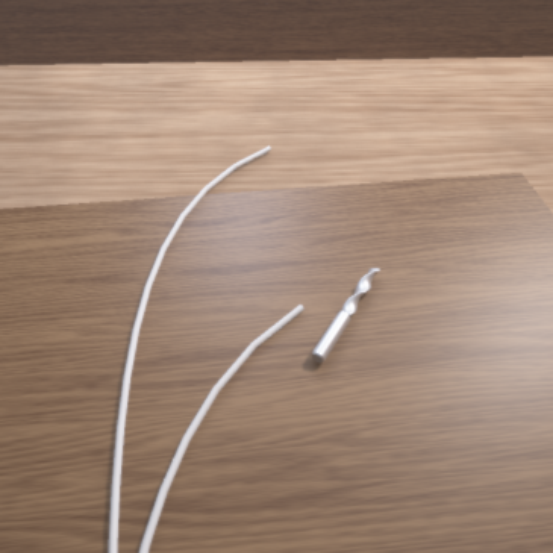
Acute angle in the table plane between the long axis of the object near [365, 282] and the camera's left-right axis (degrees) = 59 deg
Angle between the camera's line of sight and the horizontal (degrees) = 49 deg
